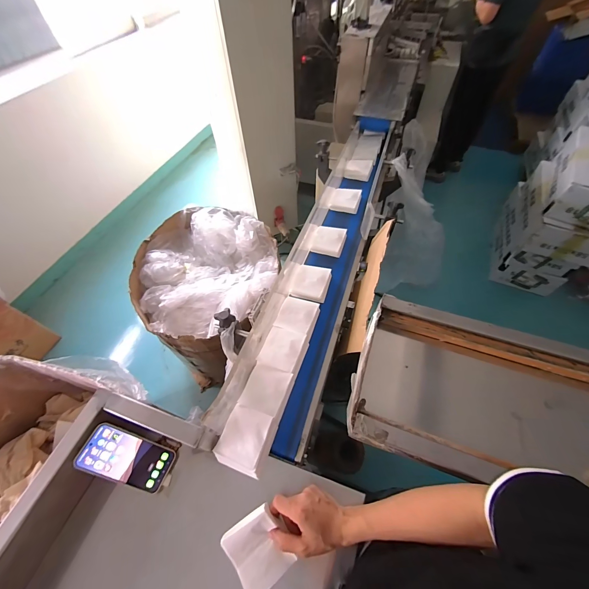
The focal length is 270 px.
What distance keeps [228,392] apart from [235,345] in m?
0.137

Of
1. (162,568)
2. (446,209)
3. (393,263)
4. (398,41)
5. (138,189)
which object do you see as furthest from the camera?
(138,189)

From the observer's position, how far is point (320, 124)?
1847 mm

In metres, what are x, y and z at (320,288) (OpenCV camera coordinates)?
(0.069, -0.016, 0.722)

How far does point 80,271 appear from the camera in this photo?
2.041 metres

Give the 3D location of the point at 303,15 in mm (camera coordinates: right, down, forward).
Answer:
(53, -1577, 1537)

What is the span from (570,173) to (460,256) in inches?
35.22

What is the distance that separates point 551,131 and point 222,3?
2.342 meters

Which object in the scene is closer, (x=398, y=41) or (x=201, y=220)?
(x=201, y=220)

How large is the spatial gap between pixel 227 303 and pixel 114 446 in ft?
1.880

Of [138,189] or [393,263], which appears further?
[138,189]

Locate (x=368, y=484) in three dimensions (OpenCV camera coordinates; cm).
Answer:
(27.6, 70.7, 100.9)

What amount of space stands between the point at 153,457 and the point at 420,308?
63.5 cm

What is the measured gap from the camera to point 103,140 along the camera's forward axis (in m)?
2.093

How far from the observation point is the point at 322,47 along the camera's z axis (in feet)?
6.334

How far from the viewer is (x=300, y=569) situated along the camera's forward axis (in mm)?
515

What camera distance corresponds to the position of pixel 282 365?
60.6cm

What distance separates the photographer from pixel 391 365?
98.98 inches

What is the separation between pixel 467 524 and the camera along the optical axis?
1.184ft

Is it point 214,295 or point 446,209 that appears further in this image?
point 446,209

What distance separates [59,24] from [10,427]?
7.360 ft

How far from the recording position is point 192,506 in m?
0.513

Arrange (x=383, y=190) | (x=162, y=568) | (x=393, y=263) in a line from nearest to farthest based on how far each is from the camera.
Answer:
1. (x=162, y=568)
2. (x=383, y=190)
3. (x=393, y=263)
